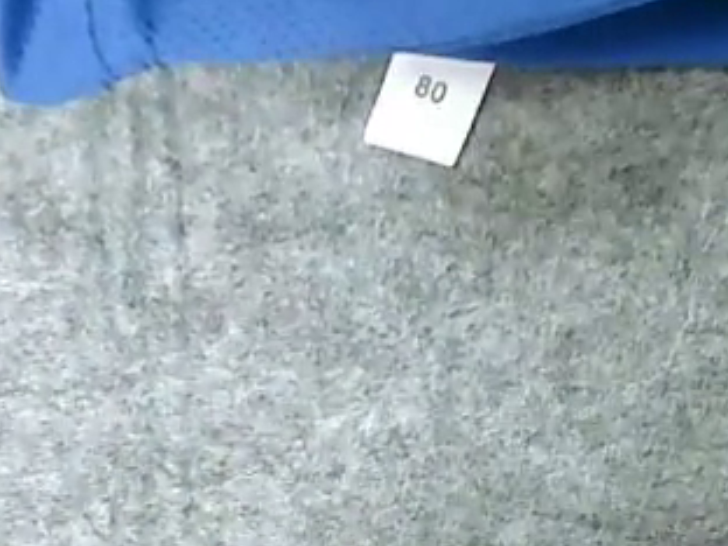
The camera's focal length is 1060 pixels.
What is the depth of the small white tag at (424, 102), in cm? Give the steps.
True size ≈ 1.4 cm
Opposite edges: (378, 90), (474, 117)
Size in pixels = √((474 - 378)² + (117 - 90)²) = 100 px
Depth = focal length × true size / size in pixels = 1060 × 1.4 / 100 = 14.8 cm
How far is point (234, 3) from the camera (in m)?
0.121
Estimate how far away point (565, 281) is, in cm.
16.8
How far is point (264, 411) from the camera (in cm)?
17.7
